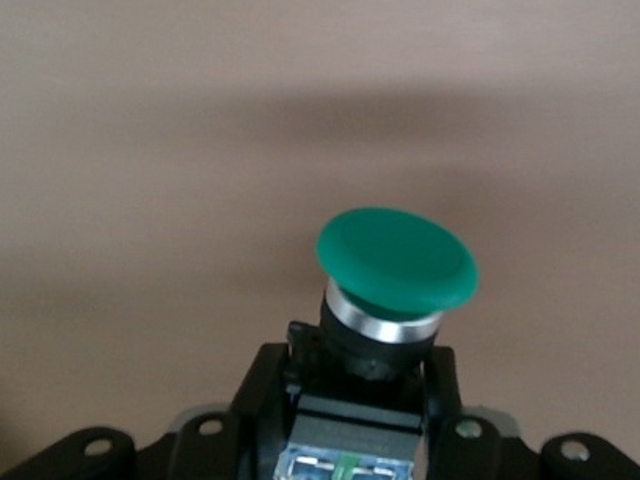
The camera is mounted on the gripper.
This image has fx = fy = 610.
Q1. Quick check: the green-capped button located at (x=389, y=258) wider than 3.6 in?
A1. No

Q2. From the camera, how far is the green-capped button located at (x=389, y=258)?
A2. 0.138 m

